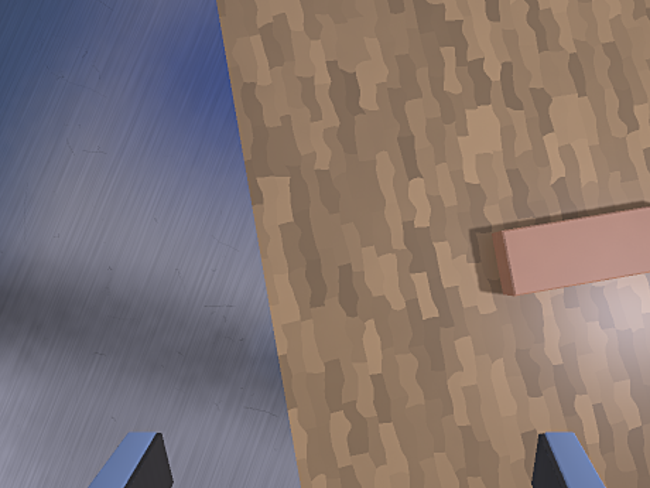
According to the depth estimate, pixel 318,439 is 26.0 cm from the camera.
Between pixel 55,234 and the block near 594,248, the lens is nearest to the block near 594,248.
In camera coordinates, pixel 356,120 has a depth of 27.0 cm.
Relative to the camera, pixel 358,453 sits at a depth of 25.9 cm.
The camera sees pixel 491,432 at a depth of 25.5 cm.
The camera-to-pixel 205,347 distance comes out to 26.8 cm.
